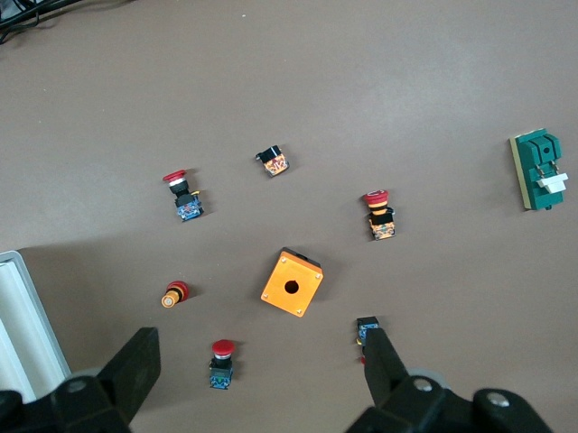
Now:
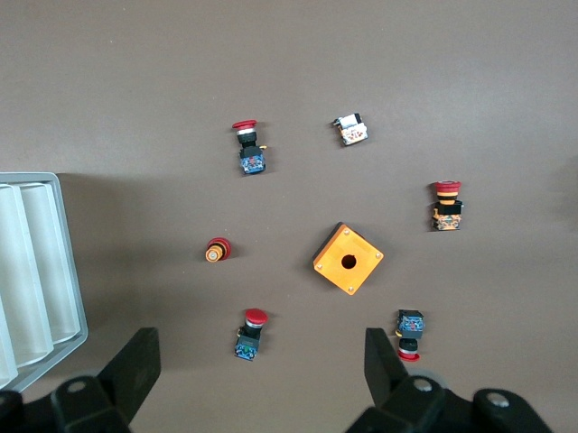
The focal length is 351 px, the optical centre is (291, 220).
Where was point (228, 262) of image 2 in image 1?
[187, 302]
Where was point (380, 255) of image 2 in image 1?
[320, 276]
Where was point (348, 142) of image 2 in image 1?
[272, 173]
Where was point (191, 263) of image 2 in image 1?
[156, 309]
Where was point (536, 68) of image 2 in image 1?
[441, 67]
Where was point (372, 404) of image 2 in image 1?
on the gripper
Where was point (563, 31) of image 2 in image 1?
[458, 28]
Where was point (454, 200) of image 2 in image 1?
[386, 209]
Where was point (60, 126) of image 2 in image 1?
[11, 207]
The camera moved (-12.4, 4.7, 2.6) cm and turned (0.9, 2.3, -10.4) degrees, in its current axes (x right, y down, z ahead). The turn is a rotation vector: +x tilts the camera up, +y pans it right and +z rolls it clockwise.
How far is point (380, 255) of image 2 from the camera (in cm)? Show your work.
In image 1: (320, 276)
Lens distortion: small
Without the rotation = (320, 276) rotated by (-0.9, -2.3, 10.4) degrees = (295, 285)
Disparity in x = 295 − 380 = -85 px
Pixels from centre = 295 − 291 = 4 px
Depth = (focal length × move right − pixels from centre × move ahead) / disparity = (351 × (-12.4) − 4 × 2.6) / (-85) = (-4352.4 − 10.4) / (-85) = -4362.8 / (-85) = 51.3 cm
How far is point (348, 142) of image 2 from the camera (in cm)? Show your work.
In image 1: (272, 173)
Lens distortion: small
Without the rotation = (272, 173) rotated by (-0.9, -2.3, 10.4) degrees = (266, 175)
Disparity in x = 266 − 348 = -82 px
Pixels from centre = 266 − 291 = -25 px
Depth = (focal length × move right − pixels from centre × move ahead) / disparity = (351 × (-12.4) − (-25) × 2.6) / (-82) = (-4352.4 − (-65)) / (-82) = -4287.4 / (-82) = 52.3 cm
